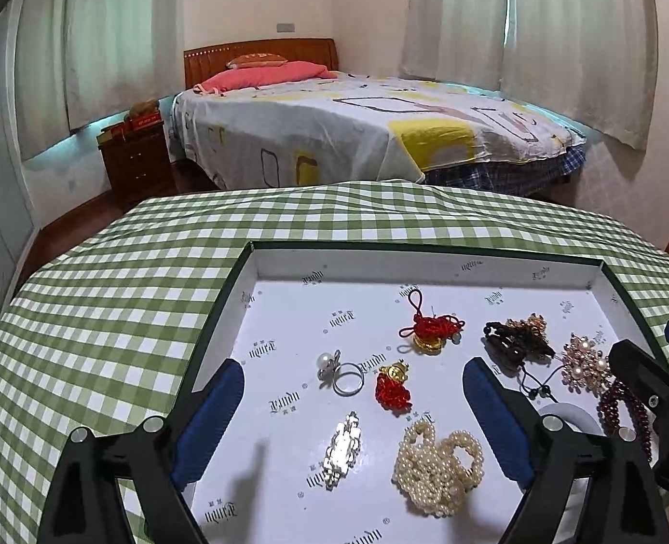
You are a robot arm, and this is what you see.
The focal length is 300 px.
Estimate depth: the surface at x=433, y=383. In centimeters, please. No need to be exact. about 17 centimeters
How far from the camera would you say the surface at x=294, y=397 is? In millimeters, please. about 163 millimeters
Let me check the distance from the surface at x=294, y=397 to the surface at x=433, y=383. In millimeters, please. about 84 millimeters
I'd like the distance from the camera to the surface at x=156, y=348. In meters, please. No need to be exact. about 0.19 meters
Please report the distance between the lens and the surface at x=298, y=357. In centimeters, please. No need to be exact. about 18 centimeters
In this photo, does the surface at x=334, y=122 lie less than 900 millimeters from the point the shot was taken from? yes
